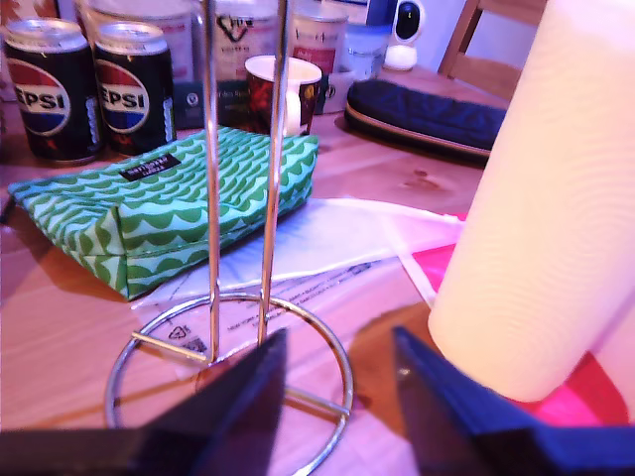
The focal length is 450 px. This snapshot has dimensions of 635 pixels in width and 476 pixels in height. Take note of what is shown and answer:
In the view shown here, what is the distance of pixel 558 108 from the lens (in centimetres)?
19.2

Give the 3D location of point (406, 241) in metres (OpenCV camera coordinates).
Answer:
(0.070, -0.002, 0.384)

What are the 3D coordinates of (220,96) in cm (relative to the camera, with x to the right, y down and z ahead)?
(-11.7, -16.6, 50.8)

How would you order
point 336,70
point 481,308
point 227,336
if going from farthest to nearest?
point 336,70
point 227,336
point 481,308

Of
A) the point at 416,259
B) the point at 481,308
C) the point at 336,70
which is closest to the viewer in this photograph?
the point at 481,308

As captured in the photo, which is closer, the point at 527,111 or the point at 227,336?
the point at 527,111

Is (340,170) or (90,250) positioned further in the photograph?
(340,170)

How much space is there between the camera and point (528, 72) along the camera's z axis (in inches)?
8.17

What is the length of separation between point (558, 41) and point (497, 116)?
0.38m

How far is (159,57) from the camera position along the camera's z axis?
39.5cm

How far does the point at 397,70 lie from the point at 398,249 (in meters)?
0.56

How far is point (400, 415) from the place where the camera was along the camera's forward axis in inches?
10.05

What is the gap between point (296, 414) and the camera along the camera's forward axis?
0.811ft

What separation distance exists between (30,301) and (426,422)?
27.9cm

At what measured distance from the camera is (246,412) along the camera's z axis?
0.09 metres

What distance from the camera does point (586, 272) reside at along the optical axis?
8.42 inches

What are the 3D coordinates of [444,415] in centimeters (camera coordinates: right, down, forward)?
(2.3, 3.3, 8.7)

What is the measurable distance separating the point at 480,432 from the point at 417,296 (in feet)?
0.87

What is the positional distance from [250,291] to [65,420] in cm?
13.1

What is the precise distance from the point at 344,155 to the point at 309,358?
0.972 ft

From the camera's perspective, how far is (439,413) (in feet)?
0.30

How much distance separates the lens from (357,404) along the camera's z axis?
0.26 metres
